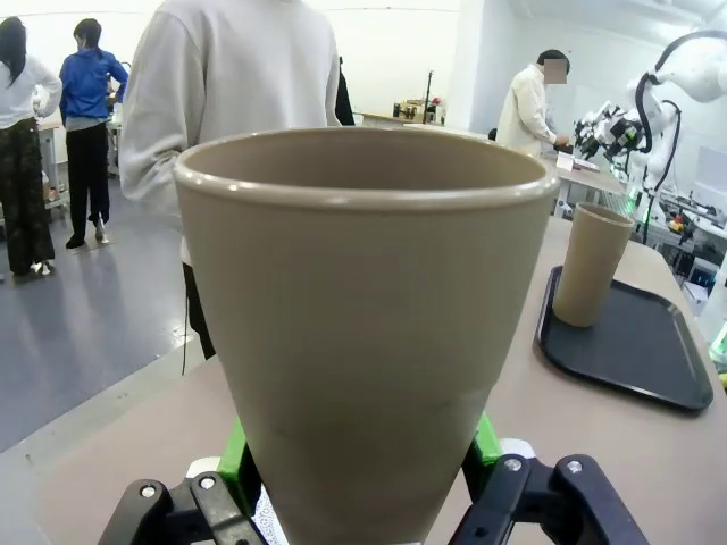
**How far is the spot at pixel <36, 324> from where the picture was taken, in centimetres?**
169.4 centimetres

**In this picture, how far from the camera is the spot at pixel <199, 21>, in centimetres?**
47.6 centimetres

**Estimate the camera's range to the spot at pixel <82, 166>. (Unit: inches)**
92.6 inches

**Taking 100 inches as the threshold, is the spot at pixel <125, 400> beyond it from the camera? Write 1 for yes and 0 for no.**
0

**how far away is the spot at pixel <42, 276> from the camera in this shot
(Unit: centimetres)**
212.6 centimetres

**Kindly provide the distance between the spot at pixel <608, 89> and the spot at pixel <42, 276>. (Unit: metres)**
6.244 metres

